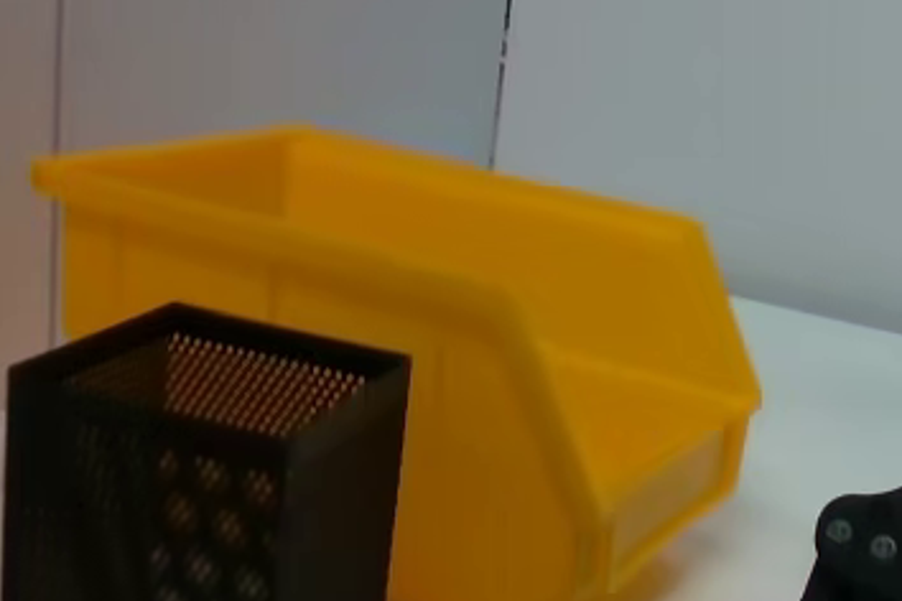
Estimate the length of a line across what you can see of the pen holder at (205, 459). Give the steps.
True span ≈ 9.6 cm
Edges: (6, 557), (384, 598)
Apparent span = √((384 − 6)² + (598 − 557)²) = 380 px
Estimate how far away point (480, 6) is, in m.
0.939
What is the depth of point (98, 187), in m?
0.503
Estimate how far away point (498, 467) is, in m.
0.462
